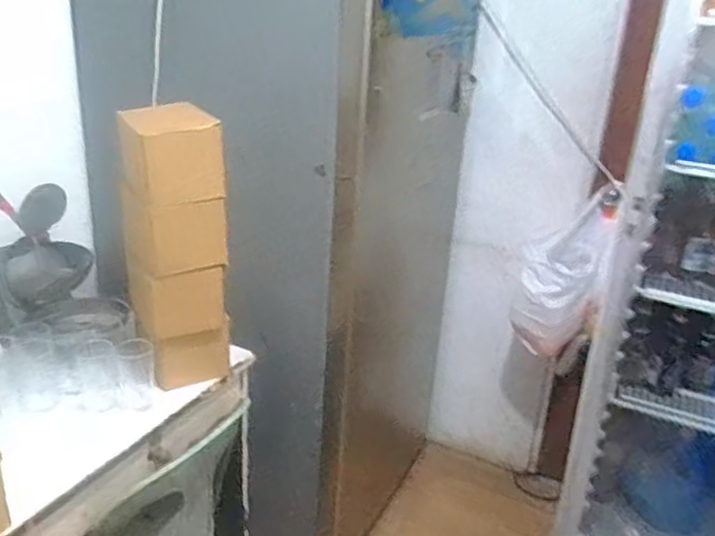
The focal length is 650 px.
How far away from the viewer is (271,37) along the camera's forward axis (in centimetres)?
134.8

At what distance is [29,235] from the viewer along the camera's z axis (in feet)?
4.335

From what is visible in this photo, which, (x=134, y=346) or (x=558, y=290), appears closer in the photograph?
(x=134, y=346)

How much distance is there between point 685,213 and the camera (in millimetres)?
1406

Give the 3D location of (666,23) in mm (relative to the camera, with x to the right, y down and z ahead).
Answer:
(540, -426, 1148)

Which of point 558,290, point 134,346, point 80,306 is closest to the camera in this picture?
point 134,346

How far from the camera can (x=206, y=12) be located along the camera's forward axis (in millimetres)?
1382

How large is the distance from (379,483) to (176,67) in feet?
4.728

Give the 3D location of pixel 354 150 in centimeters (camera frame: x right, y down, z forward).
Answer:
(-0.6, -24.4, 134.8)

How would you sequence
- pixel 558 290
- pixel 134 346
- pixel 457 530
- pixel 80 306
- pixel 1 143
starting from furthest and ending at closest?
pixel 457 530, pixel 558 290, pixel 1 143, pixel 80 306, pixel 134 346

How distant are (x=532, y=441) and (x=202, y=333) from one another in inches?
68.02

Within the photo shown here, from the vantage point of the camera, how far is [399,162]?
1.734 metres

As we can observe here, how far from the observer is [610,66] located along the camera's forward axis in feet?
6.172

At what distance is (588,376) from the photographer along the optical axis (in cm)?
149.8

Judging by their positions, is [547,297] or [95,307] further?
[547,297]

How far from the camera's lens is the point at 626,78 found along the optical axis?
1871mm

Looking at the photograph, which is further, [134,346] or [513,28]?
[513,28]

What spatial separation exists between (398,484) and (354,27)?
1591 mm

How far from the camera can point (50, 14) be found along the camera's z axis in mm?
1573

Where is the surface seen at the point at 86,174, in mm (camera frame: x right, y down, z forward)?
(-738, -253, 1747)

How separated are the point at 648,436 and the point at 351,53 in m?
1.332

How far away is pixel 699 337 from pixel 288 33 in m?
1.179

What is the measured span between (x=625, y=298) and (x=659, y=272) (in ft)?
0.626
